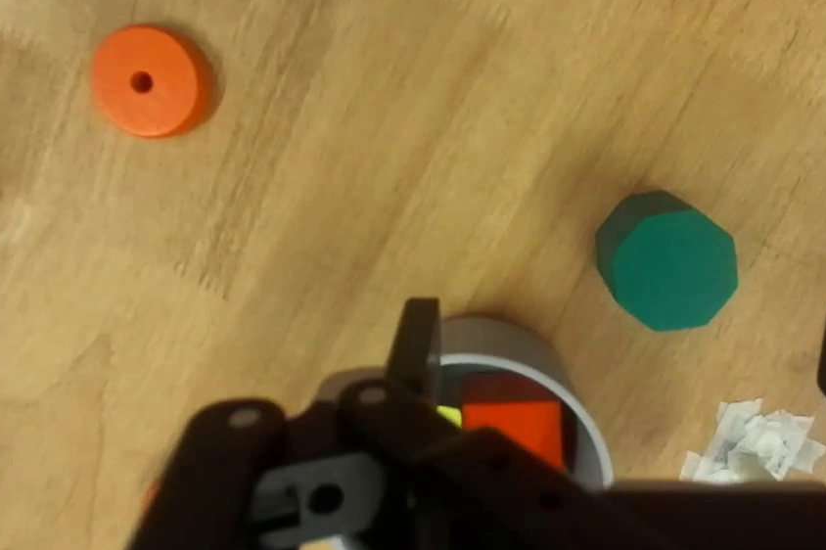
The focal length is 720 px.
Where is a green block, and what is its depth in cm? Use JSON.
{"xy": [670, 264], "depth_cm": 21.4}
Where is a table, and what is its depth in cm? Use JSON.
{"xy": [356, 140], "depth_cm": 24.8}
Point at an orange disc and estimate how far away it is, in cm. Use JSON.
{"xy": [148, 87], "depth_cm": 24.1}
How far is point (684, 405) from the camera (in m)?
0.266
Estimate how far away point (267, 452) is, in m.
0.100
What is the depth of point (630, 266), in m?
0.215
